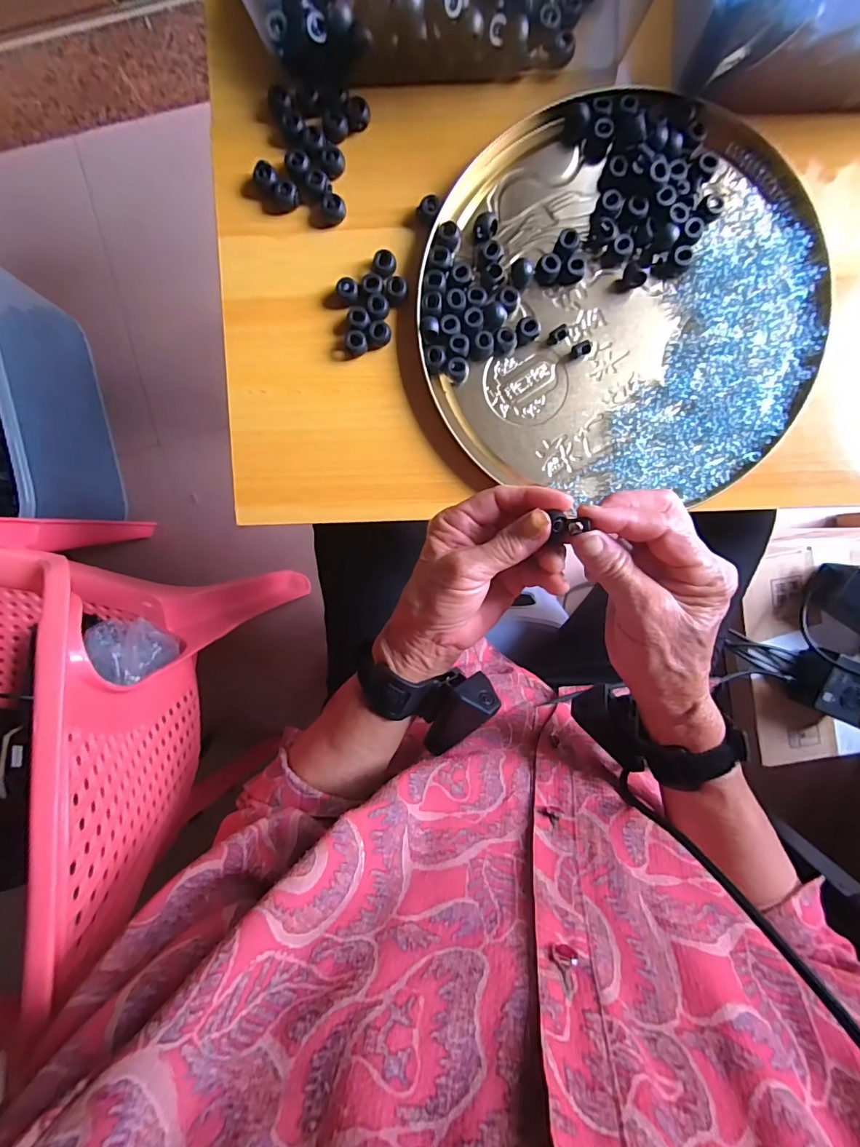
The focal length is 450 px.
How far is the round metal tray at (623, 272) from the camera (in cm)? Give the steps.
Opposite edges: (600, 91), (600, 500)
Real span ≈ 30.3 cm
Span in pixels = 500 - 91 = 409 px
Depth = focal length · real span / span in pixels = 450 · 30.3 / 409 = 33.3 cm
